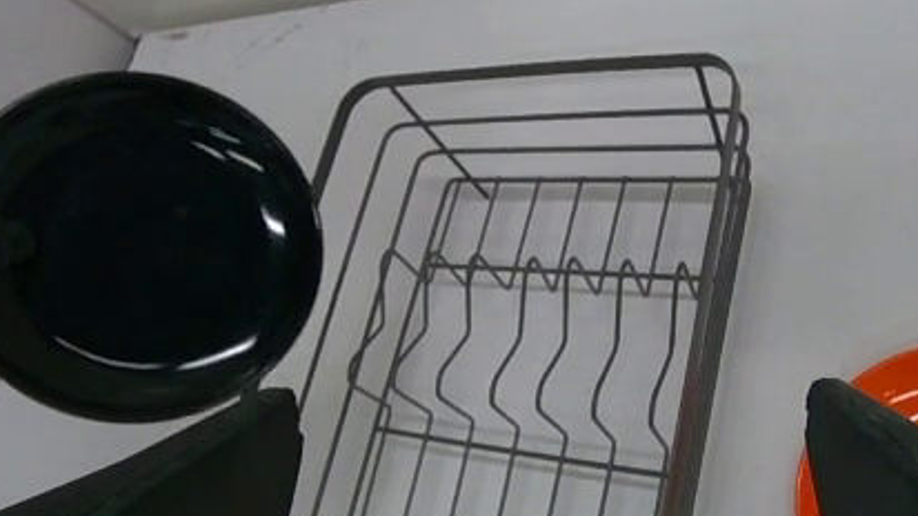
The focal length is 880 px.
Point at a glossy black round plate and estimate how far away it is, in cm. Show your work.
Position in the image: (161, 294)
Edge pixels: (126, 75), (140, 422)
Size in the image = sqrt((140 - 126)^2 + (422 - 75)^2) = 347 px
Real size ≈ 14.7 cm
Depth = focal length * real size / size in the image = 880 * 14.7 / 347 = 37.3 cm
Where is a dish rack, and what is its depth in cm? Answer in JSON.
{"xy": [512, 354], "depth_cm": 54.0}
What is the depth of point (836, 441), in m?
0.13
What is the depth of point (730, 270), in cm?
49.6
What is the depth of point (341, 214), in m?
0.65
